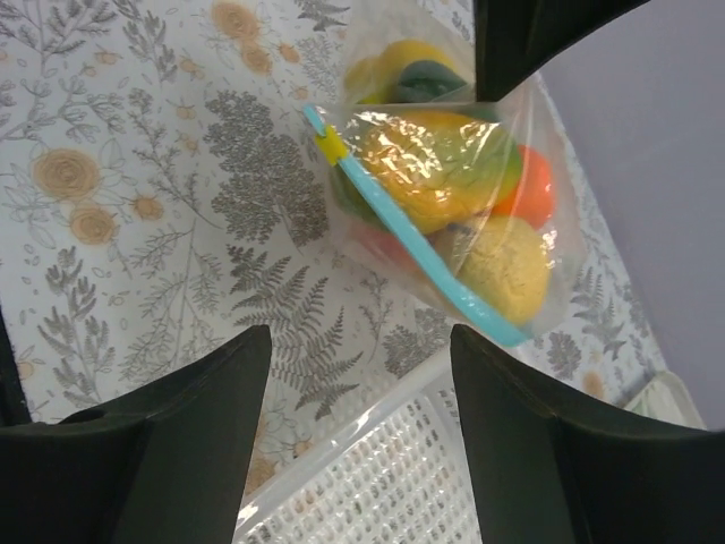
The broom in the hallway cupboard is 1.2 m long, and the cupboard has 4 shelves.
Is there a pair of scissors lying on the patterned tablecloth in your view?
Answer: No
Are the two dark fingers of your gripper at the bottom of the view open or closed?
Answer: Open
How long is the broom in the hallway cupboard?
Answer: 1.2 m
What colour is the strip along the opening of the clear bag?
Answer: Light blue
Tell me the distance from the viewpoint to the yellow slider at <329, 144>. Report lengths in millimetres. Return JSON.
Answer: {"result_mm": 193}
